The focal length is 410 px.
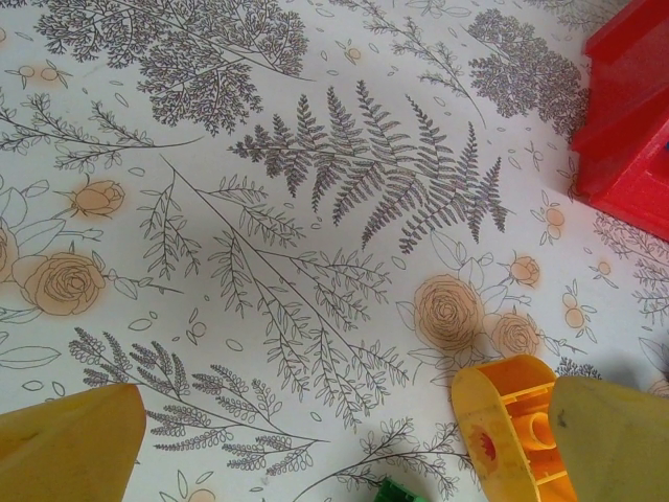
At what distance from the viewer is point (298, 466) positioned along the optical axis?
0.561 feet

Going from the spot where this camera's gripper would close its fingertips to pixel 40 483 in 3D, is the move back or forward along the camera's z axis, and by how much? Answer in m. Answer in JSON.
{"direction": "back", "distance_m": 0.029}

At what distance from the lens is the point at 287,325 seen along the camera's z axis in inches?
7.35

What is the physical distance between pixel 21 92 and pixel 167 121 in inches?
2.50

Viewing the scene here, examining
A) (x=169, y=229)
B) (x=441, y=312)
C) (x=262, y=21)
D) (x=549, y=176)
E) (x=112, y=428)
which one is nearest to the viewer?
(x=112, y=428)

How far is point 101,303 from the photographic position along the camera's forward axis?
16.9 cm

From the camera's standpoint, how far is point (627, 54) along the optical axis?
0.876ft

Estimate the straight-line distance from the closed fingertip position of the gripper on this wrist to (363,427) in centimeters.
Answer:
10.0

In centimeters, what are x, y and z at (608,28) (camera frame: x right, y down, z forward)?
(18.8, -15.5, 28.0)

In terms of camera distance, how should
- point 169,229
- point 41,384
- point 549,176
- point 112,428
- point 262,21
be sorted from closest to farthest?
point 112,428, point 41,384, point 169,229, point 262,21, point 549,176

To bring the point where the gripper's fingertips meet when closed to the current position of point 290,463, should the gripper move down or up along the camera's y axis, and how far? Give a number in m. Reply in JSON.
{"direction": "down", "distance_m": 0.055}

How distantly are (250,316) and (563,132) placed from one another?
0.24 metres

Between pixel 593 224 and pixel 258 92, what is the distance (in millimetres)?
218

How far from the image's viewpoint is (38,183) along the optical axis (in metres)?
0.18

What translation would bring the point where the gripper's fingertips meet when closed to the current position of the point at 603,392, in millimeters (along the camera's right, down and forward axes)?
(51, -6, -14)

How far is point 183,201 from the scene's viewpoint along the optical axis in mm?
190

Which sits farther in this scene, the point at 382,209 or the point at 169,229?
the point at 382,209

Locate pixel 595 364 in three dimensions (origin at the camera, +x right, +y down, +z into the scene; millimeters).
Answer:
(143, 63, 225)

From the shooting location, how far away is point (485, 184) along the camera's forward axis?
24.1 centimetres

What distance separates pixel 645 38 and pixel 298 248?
0.26 m

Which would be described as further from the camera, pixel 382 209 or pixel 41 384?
pixel 382 209

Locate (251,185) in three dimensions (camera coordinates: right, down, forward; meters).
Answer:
(-0.043, -0.033, 0.202)

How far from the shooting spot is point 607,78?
27.7 cm

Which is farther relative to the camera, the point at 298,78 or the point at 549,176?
the point at 549,176

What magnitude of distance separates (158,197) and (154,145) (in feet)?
0.09

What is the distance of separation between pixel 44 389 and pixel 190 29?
0.19m

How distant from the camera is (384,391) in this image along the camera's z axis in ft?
0.62
